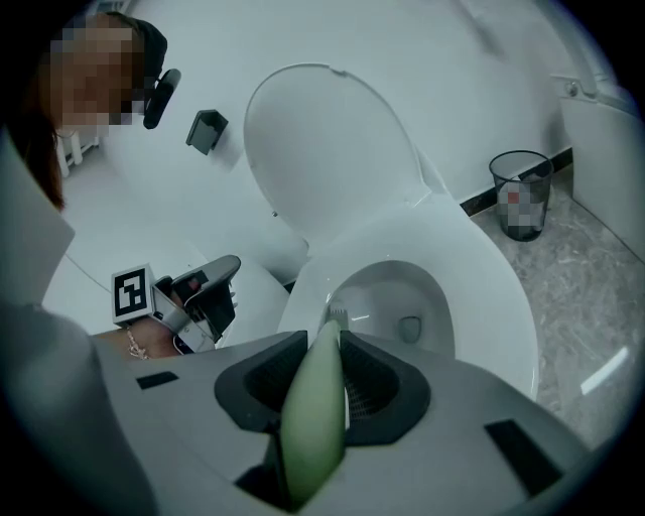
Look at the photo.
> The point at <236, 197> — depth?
28.5 inches
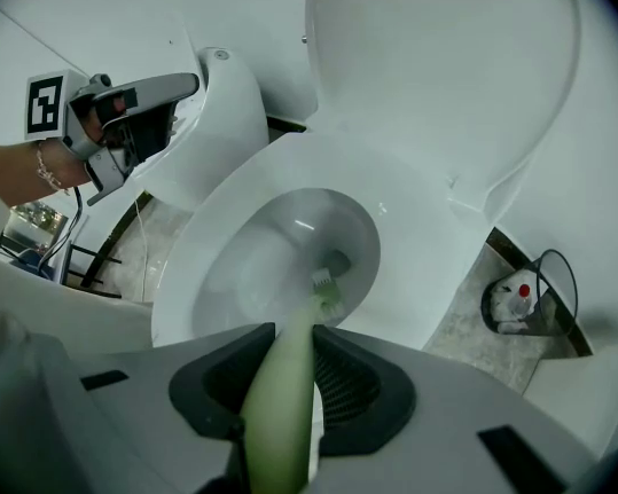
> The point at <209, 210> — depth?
9.6 inches
